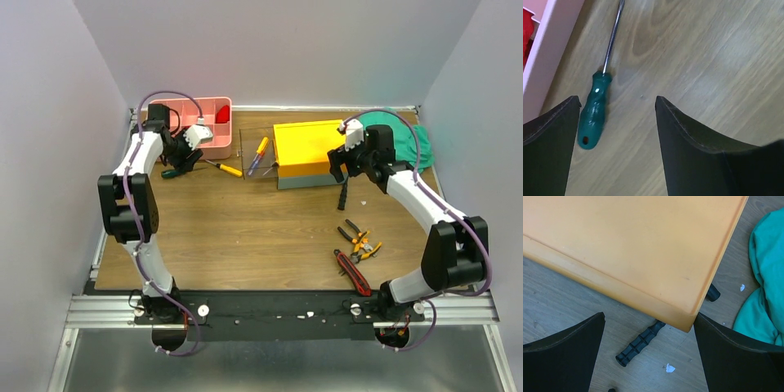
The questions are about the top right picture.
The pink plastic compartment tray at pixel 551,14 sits 6.8 cm from the gripper's fingertips.
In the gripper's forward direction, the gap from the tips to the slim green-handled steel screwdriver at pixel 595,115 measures 2.8 cm.
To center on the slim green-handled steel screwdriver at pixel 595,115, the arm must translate left.
